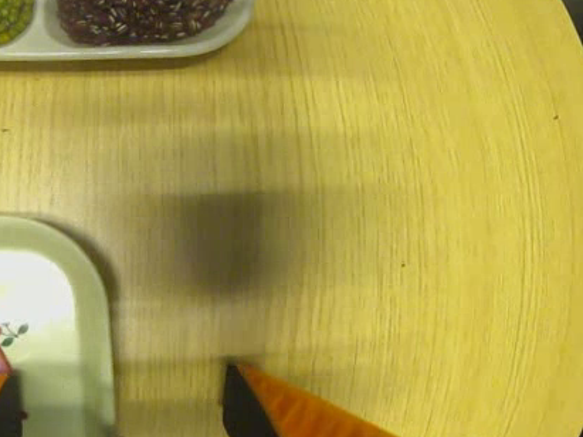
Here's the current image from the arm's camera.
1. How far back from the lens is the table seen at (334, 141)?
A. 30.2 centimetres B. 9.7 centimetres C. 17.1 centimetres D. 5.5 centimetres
C
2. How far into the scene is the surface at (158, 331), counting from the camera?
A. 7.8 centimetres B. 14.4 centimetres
B
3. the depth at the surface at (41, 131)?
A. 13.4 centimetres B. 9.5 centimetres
A
